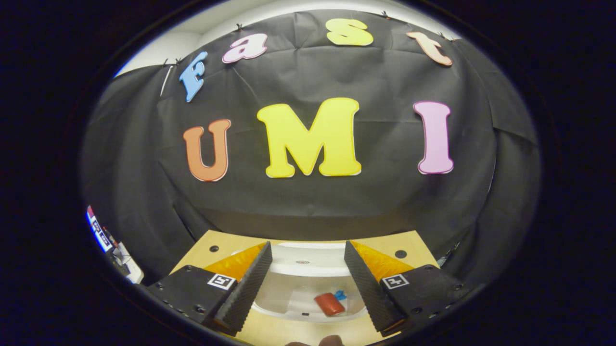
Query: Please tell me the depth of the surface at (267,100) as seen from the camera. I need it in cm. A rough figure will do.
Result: 45 cm
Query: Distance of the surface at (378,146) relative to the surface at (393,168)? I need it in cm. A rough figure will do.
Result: 10 cm
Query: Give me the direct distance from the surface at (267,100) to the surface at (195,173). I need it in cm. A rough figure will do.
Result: 50 cm
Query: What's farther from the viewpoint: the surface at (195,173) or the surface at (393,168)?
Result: the surface at (195,173)
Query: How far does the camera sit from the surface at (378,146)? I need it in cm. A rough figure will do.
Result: 45 cm
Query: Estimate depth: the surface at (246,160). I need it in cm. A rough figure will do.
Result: 55 cm
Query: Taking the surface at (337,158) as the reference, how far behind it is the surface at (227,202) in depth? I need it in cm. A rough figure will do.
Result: 15 cm
